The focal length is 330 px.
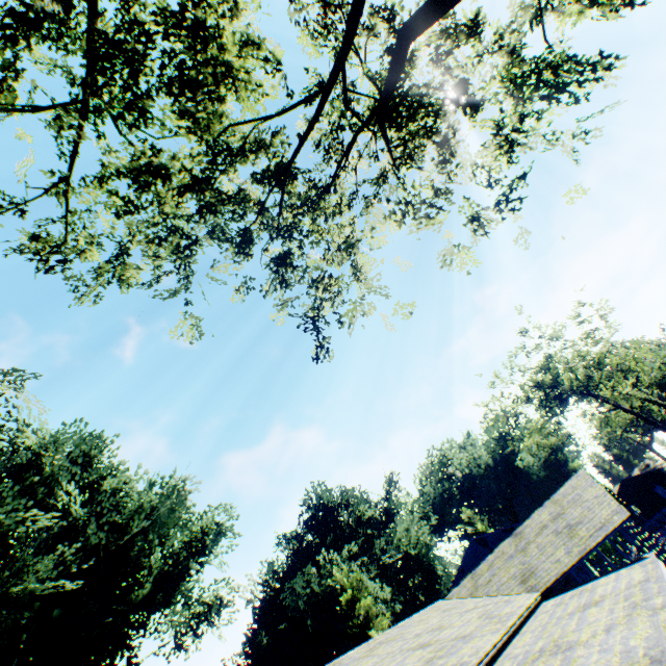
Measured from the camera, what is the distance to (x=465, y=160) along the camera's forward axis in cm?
902

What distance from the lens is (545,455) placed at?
7419 centimetres

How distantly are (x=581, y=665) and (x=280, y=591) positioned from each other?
174 feet

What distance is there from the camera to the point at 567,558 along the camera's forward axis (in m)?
12.5

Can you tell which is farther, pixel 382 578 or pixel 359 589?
pixel 382 578

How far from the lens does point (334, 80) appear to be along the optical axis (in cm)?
586

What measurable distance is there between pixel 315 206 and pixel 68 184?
23.8 ft

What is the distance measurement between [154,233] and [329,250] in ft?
17.6

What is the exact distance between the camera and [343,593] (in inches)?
1335

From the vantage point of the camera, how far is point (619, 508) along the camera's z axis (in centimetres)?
1216

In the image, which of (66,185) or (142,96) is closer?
(142,96)

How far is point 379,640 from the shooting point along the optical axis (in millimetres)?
13109

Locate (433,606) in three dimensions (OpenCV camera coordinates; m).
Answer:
(5.24, 14.27, 17.39)

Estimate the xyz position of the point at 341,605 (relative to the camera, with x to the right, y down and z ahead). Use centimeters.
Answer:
(87, 2684, 3284)

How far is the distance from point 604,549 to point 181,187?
67713mm

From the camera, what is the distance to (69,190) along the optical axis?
9.80 metres

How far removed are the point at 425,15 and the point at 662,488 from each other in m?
77.7

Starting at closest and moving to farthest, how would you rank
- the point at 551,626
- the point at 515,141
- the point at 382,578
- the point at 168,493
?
the point at 551,626, the point at 515,141, the point at 168,493, the point at 382,578

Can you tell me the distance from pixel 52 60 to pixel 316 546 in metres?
54.6

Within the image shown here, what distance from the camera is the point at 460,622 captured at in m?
11.6

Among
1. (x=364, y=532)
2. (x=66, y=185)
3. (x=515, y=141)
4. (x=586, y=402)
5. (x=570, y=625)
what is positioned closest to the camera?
(x=570, y=625)

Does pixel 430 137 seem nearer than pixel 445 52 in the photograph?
No

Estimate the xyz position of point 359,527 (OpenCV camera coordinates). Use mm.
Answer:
(3835, 28048, 48125)
